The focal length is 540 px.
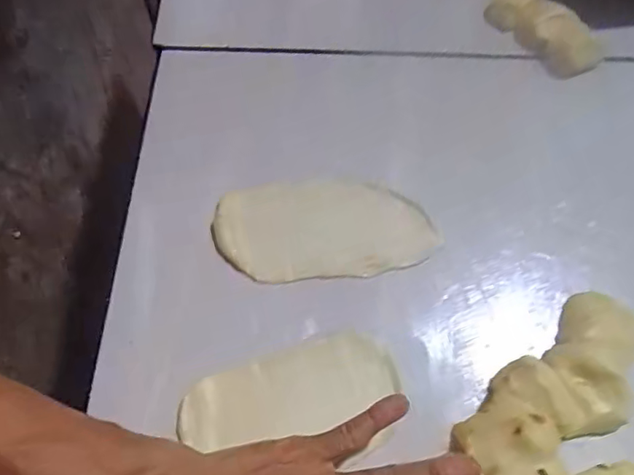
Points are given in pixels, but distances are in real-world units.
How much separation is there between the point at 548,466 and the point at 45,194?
3.024ft

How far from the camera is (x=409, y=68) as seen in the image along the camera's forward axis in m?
0.49

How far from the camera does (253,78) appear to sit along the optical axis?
0.47m

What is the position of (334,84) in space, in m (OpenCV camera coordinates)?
(0.016, -0.141, 0.495)

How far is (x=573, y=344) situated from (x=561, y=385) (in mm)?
31

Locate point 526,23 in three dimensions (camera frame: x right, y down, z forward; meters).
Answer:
(0.188, -0.192, 0.483)

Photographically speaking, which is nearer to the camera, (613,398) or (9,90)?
(613,398)

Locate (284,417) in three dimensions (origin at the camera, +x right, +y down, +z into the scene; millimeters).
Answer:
(-21, 116, 348)

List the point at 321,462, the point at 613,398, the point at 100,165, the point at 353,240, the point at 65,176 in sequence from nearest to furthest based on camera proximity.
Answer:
1. the point at 321,462
2. the point at 613,398
3. the point at 353,240
4. the point at 65,176
5. the point at 100,165

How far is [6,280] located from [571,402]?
2.677 ft

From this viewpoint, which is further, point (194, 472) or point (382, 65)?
point (382, 65)

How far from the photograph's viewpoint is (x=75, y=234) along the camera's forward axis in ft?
3.51

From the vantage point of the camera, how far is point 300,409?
349 mm

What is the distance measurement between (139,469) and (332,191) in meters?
0.23

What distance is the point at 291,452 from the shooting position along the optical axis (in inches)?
11.65

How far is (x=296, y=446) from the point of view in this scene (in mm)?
300

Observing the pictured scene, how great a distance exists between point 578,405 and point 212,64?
38.9 cm

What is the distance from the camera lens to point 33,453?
0.25 meters

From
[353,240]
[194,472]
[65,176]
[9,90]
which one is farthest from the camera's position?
[65,176]

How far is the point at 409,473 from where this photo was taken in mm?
281

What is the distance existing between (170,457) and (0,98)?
2.594 feet

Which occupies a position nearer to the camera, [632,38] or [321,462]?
[321,462]

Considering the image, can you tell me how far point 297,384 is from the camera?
35.3 centimetres
